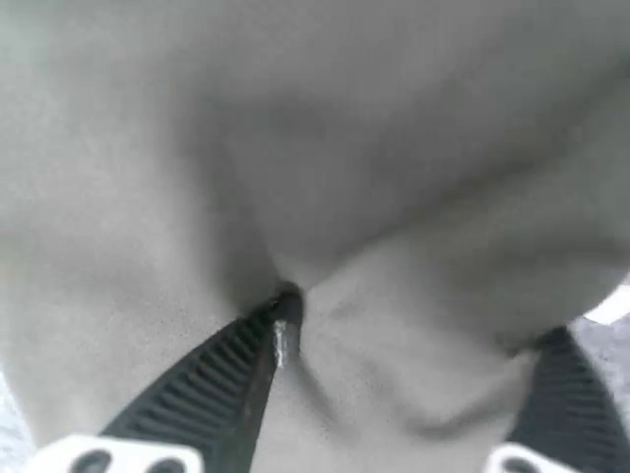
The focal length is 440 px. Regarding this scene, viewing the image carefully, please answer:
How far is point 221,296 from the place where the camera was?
137 mm

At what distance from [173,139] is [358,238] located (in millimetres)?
55

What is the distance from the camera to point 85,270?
134 mm

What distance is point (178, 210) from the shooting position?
0.407ft

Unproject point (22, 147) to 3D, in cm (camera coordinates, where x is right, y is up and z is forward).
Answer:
(-7.9, 2.3, 11.6)

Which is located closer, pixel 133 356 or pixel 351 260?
pixel 351 260

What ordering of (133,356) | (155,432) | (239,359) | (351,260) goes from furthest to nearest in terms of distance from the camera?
(133,356) → (351,260) → (239,359) → (155,432)

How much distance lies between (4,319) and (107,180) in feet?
0.207

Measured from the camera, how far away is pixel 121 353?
14.8 cm

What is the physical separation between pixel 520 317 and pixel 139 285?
0.110 metres

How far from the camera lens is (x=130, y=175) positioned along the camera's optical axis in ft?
0.394

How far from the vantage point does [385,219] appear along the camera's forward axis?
0.117 meters

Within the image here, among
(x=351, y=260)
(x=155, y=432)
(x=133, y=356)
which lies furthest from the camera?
(x=133, y=356)

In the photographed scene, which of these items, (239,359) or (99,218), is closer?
(239,359)

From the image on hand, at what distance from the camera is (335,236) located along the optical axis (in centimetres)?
12.3

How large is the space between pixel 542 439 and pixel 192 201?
0.322 feet

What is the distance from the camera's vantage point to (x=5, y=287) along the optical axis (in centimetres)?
13.6

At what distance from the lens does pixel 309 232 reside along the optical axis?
0.123 m

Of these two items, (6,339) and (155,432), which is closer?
(155,432)

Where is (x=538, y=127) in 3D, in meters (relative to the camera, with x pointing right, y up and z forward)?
(0.046, 0.024, 0.097)

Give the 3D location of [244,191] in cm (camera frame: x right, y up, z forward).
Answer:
(-2.2, 1.2, 12.0)

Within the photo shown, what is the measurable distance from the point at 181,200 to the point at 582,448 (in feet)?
0.349
